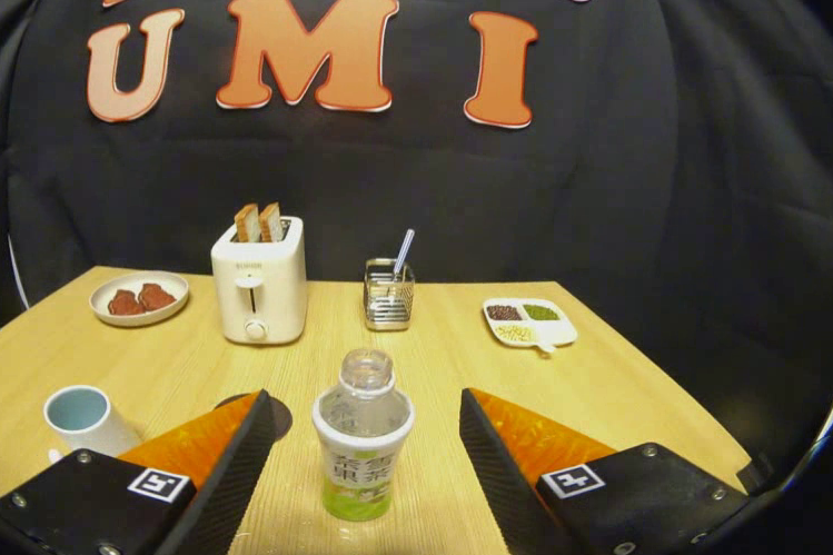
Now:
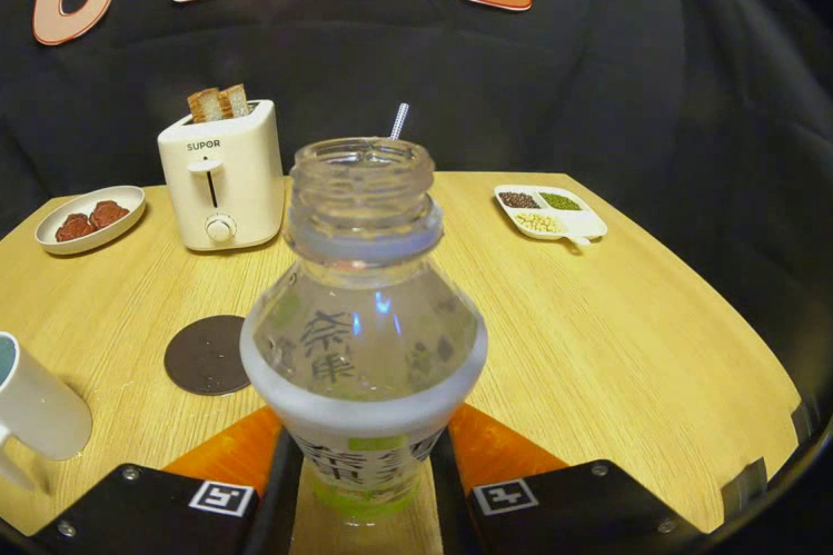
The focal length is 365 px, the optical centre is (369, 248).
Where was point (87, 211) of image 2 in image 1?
[135, 290]
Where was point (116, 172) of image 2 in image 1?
[158, 255]
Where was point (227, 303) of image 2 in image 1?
[260, 384]
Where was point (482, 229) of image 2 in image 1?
[467, 338]
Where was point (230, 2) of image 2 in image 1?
[268, 114]
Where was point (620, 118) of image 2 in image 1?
[609, 223]
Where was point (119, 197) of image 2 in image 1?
[164, 282]
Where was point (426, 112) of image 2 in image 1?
[431, 232]
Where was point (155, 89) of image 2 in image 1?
[199, 184]
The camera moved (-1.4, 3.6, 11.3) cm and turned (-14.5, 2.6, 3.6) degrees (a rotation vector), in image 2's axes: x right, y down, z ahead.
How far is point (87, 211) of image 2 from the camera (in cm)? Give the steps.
In image 1: (135, 290)
Lens distortion: too large to triangulate
Depth: about 49.0 cm
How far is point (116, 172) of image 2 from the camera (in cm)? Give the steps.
In image 1: (158, 255)
Lens distortion: too large to triangulate
Depth: about 61.3 cm
